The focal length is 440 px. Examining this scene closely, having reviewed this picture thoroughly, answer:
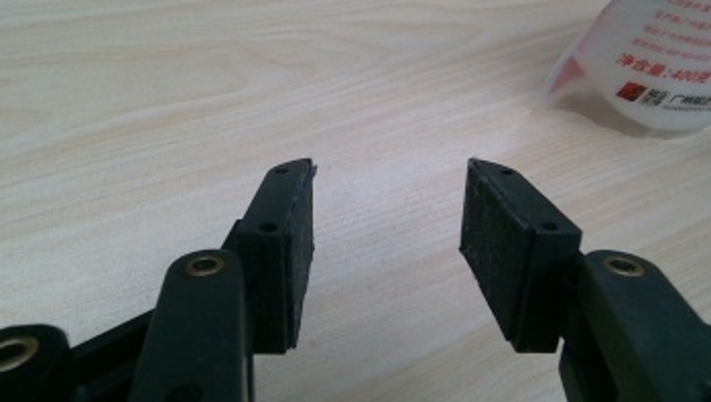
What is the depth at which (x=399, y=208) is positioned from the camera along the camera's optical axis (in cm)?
16.3

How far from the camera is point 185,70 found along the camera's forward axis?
0.184 m

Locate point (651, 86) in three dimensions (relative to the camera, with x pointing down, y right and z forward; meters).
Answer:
(-0.046, 0.119, 0.174)

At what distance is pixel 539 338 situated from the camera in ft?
0.277

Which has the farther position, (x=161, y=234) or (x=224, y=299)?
(x=161, y=234)

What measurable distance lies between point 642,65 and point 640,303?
5.61 inches

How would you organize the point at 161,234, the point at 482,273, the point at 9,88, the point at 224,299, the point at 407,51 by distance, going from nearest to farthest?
the point at 224,299, the point at 482,273, the point at 161,234, the point at 9,88, the point at 407,51

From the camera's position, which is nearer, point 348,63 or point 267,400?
point 267,400

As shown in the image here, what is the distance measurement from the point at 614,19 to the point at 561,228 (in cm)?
12.4

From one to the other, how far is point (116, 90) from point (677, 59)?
21.6cm

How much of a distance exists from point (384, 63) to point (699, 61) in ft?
0.405

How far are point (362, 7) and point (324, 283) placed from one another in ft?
0.488

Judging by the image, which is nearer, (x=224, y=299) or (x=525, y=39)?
(x=224, y=299)

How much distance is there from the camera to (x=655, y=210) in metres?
0.180

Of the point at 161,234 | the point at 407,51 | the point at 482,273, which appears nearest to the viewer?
the point at 482,273

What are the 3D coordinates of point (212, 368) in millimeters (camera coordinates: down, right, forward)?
(20, -17, 54)

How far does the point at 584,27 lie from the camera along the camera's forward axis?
0.242 m

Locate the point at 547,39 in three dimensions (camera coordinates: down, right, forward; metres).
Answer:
(-0.086, 0.102, 0.231)

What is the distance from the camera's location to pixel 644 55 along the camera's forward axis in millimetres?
165

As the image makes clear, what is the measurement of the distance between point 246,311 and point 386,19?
189mm

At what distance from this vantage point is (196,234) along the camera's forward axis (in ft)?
0.481

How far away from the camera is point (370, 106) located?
188mm

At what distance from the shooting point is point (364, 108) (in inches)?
7.36
